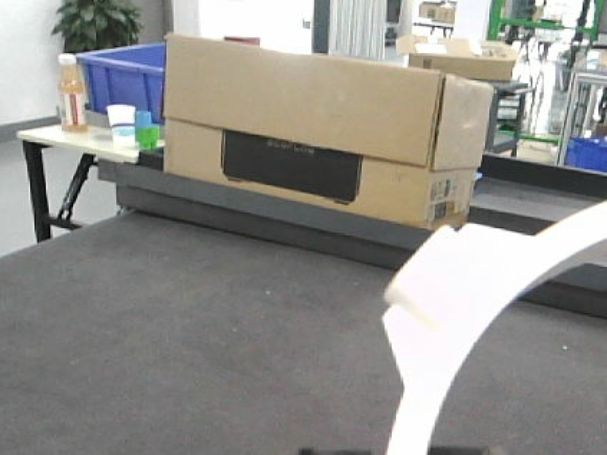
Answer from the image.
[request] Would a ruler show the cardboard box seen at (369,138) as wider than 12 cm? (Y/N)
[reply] Y
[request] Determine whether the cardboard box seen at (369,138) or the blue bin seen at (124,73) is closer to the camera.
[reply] The cardboard box is nearer the lens.
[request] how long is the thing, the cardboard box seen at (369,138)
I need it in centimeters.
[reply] Roughly 52.1 cm.
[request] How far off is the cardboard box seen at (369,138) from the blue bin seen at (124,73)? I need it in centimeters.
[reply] The distance is about 107.6 cm.
